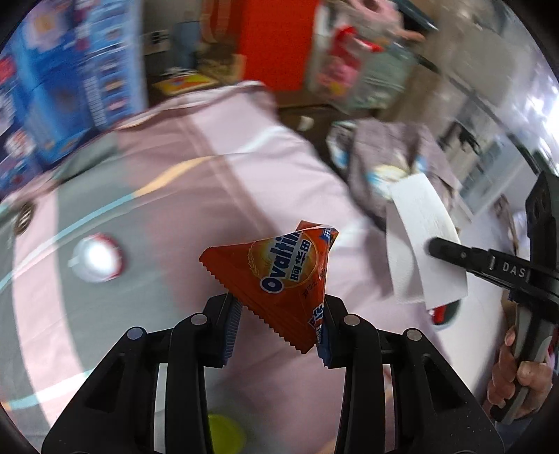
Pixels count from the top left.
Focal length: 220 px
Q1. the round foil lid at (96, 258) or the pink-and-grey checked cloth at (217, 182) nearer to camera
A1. The round foil lid is the nearer one.

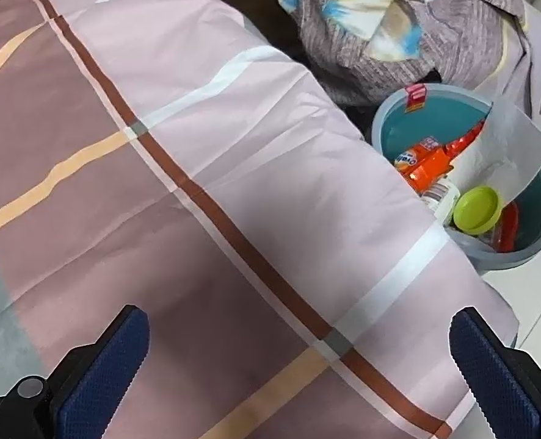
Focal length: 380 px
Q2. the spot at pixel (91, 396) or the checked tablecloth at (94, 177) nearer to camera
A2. The spot at pixel (91, 396) is the nearer one.

